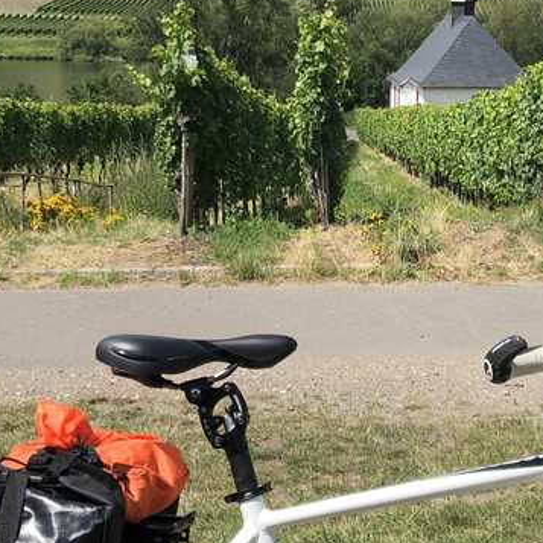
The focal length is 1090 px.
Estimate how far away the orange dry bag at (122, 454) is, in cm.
236.5
